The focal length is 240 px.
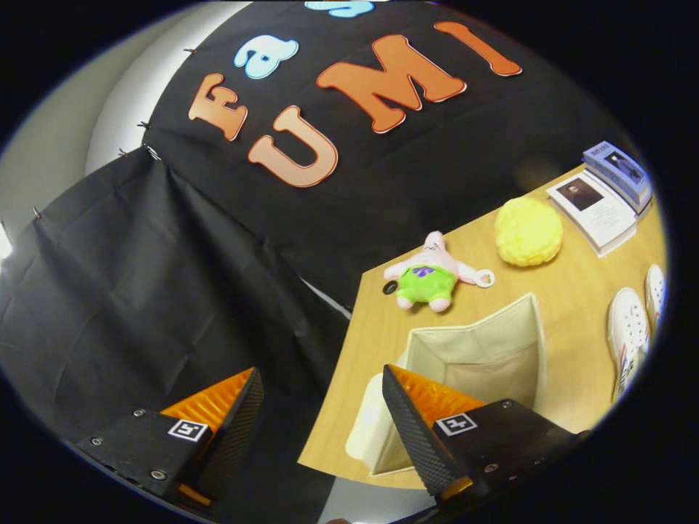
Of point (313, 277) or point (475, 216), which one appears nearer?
point (475, 216)

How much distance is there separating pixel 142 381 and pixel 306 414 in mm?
661

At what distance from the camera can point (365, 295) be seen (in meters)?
0.795

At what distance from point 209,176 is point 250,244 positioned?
0.412m

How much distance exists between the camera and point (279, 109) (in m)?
0.620

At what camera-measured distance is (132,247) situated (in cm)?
61.3

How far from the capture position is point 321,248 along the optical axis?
40.20 inches

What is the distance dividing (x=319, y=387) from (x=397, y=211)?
890mm

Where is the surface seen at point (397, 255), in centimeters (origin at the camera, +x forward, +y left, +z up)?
(95.5, -19.4, 3.3)

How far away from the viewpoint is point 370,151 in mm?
682

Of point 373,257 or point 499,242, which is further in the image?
point 373,257

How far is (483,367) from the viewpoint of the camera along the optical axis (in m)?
0.342

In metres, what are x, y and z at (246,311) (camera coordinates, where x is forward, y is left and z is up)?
(0.841, 0.394, -0.220)

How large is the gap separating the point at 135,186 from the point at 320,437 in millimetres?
1266

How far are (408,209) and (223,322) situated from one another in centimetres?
79.5

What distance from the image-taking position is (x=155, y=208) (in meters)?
0.723

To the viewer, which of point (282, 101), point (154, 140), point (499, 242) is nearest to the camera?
point (499, 242)

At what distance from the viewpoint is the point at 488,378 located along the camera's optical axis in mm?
318

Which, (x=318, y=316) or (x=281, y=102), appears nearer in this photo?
(x=281, y=102)

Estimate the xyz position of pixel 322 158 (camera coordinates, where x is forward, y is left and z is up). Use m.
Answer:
(0.736, 0.080, 0.404)

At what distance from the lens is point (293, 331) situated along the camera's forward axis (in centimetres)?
96.5

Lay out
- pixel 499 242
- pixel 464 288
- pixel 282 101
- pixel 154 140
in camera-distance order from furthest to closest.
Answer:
pixel 154 140 → pixel 282 101 → pixel 464 288 → pixel 499 242

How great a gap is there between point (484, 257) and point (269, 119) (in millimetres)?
829
